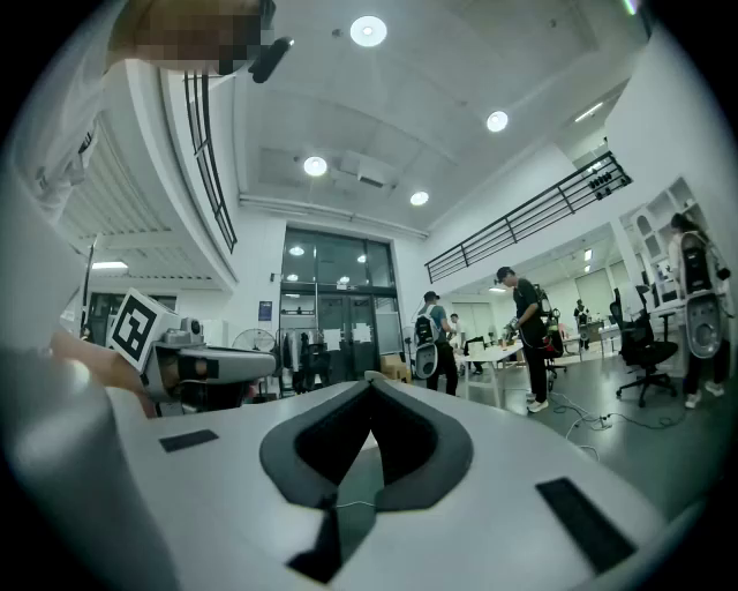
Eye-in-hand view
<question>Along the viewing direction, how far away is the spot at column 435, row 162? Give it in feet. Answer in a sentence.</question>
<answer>The spot at column 435, row 162 appears at a camera distance of 14.0 ft.</answer>
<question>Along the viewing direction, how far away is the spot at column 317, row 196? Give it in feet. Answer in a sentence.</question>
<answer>The spot at column 317, row 196 appears at a camera distance of 15.7 ft.</answer>
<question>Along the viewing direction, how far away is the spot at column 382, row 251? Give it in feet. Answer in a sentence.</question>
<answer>The spot at column 382, row 251 appears at a camera distance of 19.8 ft.</answer>
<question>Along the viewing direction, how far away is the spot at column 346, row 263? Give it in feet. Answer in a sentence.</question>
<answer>The spot at column 346, row 263 appears at a camera distance of 17.3 ft.</answer>
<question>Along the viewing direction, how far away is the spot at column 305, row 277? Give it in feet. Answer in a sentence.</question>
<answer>The spot at column 305, row 277 appears at a camera distance of 14.8 ft.</answer>
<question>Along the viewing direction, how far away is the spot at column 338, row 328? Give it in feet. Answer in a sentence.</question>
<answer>The spot at column 338, row 328 appears at a camera distance of 14.8 ft.</answer>
